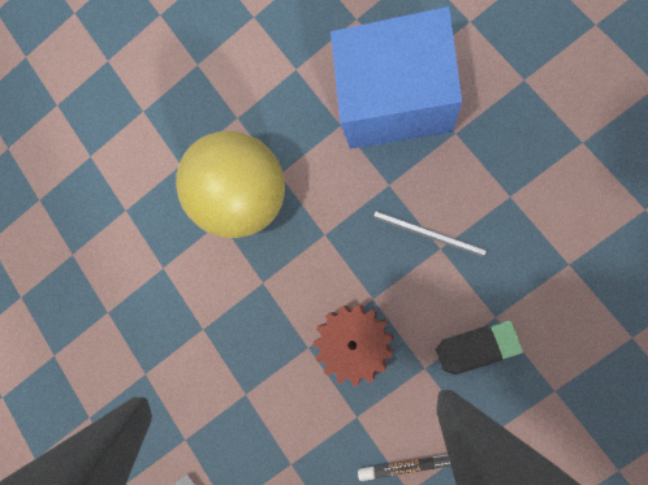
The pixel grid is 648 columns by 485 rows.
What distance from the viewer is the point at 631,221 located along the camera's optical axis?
0.243 m

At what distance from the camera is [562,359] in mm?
240

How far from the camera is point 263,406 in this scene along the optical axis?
27.4 cm

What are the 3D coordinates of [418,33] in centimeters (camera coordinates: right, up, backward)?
(5.6, 12.1, -24.1)

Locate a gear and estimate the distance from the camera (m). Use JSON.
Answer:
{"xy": [346, 353], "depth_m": 0.247}

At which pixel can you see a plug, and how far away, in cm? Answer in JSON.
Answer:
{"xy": [478, 347], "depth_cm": 24.0}

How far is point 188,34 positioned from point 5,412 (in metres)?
0.323

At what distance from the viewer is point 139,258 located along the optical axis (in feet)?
1.007

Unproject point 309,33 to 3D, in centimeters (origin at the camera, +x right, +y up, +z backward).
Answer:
(-1.0, 15.1, -30.3)

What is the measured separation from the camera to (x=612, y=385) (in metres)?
0.233

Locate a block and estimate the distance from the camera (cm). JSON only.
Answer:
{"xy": [397, 78], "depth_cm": 24.0}

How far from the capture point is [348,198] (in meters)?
0.281

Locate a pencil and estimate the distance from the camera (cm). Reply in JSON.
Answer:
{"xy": [404, 467], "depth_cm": 24.4}

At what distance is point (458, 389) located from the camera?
0.820 ft

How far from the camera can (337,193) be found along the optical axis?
0.283 metres

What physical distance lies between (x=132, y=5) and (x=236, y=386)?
12.11 inches

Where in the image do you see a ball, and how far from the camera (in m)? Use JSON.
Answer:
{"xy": [230, 183], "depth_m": 0.230}

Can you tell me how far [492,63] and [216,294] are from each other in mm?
246
